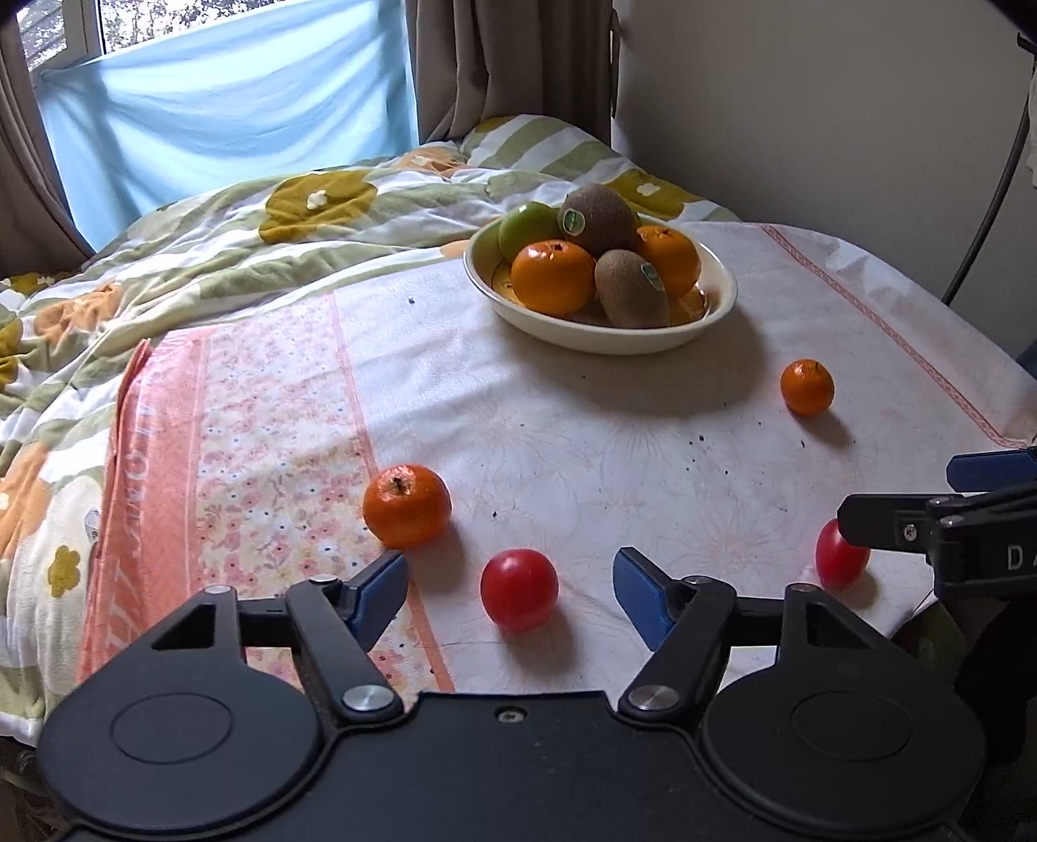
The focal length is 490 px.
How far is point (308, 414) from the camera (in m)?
0.276
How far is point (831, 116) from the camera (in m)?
0.643
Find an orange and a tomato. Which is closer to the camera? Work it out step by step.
Orange: at (407, 506), depth ~ 20.3 cm
Tomato: at (519, 588), depth ~ 18.2 cm
Depths: 18.2 < 20.3
Answer: tomato
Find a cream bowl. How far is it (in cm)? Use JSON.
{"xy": [720, 285], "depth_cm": 32.5}
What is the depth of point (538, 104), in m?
1.144
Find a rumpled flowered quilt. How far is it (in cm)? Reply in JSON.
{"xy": [195, 260], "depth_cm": 77.4}
